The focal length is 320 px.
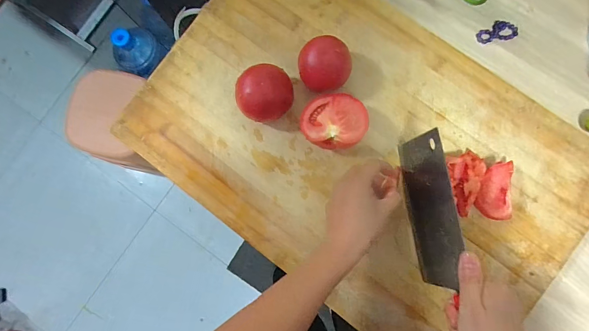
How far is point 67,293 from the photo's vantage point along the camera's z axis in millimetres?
1303

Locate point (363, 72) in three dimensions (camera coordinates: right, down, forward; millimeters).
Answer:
(91, -122, 422)

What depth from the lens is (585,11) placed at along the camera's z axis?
431 mm

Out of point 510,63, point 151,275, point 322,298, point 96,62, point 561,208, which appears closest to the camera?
point 322,298

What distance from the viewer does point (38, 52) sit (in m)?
1.412

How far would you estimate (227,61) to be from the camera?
0.441 metres

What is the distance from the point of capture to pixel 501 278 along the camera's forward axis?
15.14 inches

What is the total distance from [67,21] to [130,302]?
1.123 metres

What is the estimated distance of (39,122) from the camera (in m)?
1.404

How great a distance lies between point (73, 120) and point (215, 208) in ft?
2.589

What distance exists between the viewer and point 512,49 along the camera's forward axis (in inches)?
17.06

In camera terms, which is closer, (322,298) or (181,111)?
(322,298)

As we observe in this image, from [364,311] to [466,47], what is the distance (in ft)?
1.232

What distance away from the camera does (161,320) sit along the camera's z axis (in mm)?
1197

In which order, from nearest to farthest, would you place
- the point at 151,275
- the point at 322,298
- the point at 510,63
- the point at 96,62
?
the point at 322,298, the point at 510,63, the point at 151,275, the point at 96,62

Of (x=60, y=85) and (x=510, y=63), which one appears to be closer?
(x=510, y=63)

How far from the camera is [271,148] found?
16.63 inches

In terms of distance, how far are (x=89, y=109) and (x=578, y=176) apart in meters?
1.149

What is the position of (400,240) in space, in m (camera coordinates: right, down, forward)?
(0.132, 0.094, 0.400)

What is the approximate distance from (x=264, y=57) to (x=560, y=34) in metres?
0.401

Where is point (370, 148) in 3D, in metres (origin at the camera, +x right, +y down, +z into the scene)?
(0.100, -0.022, 0.419)

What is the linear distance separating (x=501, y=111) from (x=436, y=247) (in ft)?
0.658

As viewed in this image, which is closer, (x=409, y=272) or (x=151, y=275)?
(x=409, y=272)
